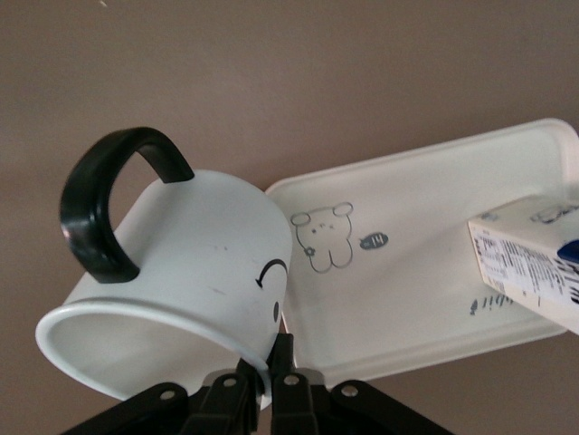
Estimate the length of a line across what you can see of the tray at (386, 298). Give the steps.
Actual size ≈ 21.8 cm
Opposite edges: (413, 150), (460, 357)
Size in pixels = √((460 − 413)² + (357 − 150)²) = 212 px
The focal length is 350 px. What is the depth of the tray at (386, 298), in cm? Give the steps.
Distance from the camera = focal length × actual size ÷ size in pixels = 350 × 21.8 ÷ 212 = 36.0 cm
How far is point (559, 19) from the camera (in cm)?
30.8
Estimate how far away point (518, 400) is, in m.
0.387
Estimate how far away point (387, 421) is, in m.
0.094
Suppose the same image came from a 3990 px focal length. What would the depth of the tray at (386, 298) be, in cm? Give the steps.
Distance from the camera = focal length × actual size ÷ size in pixels = 3990 × 21.8 ÷ 212 = 410.3 cm
